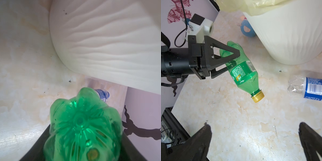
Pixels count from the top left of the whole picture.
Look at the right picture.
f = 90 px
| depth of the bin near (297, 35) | 174mm. |
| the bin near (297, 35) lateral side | Right. |
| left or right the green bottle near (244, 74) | Left. |
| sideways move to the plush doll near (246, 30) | 28mm to the left. |
